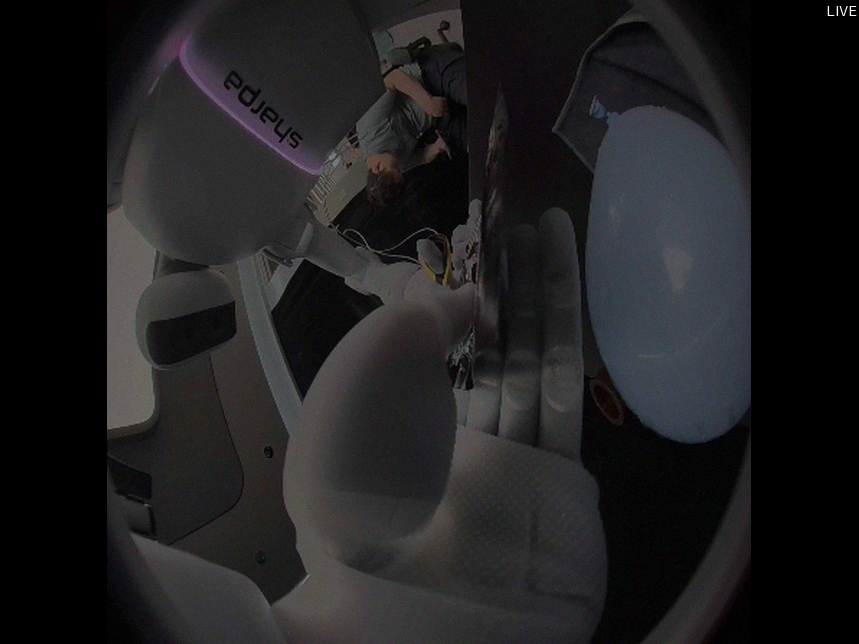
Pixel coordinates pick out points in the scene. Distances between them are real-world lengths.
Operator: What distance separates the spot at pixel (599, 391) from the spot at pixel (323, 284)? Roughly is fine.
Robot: 1.8 m.
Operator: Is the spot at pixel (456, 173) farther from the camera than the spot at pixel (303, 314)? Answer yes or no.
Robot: No.
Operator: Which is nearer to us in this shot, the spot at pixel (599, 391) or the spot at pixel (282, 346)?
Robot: The spot at pixel (599, 391).
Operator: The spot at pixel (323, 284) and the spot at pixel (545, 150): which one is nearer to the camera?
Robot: The spot at pixel (545, 150).
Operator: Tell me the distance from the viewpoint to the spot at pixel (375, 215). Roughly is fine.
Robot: 1.5 m.
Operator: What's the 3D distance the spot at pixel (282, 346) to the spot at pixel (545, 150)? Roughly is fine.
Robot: 2.2 m.
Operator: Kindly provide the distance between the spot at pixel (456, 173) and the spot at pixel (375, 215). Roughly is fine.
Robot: 0.7 m.
